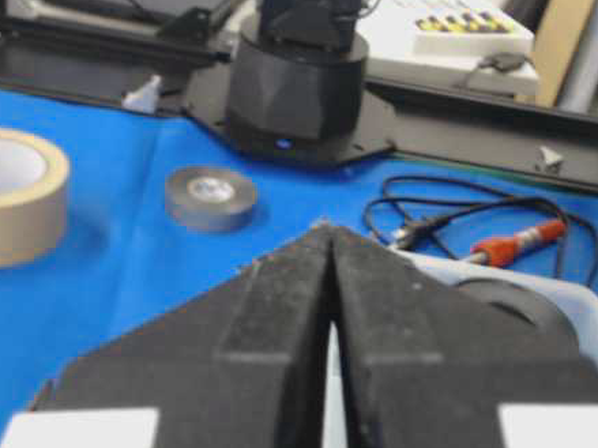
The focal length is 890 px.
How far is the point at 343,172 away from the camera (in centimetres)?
77.0

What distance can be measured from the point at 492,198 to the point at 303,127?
0.18m

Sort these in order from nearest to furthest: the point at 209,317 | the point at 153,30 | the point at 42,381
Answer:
1. the point at 209,317
2. the point at 42,381
3. the point at 153,30

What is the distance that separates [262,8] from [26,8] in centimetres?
38.6

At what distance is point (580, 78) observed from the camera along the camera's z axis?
107.51 inches

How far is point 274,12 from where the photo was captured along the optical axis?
73.7cm

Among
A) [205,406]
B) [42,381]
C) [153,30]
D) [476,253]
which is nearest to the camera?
[205,406]

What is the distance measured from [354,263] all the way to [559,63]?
270.0 cm

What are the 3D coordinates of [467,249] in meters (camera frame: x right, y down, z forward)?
(0.134, 0.021, 0.700)

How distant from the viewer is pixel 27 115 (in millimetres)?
764

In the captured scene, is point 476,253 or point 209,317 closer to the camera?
point 209,317

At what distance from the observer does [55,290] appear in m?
0.58

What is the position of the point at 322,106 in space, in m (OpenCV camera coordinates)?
(0.020, -0.101, 0.762)

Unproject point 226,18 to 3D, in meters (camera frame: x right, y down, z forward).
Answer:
(-0.086, -0.246, 1.060)

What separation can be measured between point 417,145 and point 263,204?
0.670ft

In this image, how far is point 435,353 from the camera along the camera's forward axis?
8.6 cm

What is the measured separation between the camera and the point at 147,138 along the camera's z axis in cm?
76.5

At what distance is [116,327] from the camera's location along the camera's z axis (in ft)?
1.82

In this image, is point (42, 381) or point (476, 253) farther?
point (476, 253)

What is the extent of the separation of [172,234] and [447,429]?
580mm

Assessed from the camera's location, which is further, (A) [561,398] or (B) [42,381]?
(B) [42,381]

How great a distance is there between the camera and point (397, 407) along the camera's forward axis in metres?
0.08

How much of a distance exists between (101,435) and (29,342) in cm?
47.4
